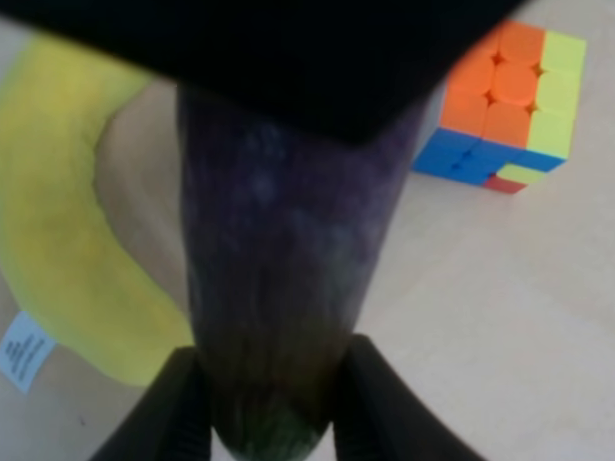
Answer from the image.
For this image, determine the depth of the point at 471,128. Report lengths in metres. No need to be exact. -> That's 0.25 m.
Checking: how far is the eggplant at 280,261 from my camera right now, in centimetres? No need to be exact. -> Close to 9 cm.
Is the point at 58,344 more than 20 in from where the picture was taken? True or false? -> false
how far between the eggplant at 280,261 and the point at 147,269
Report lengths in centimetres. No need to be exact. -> That's roughly 20 cm.
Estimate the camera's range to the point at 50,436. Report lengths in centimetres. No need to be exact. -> The point at 50,436 sits about 26 cm away.
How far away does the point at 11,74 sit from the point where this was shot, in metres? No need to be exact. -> It's about 0.25 m away.
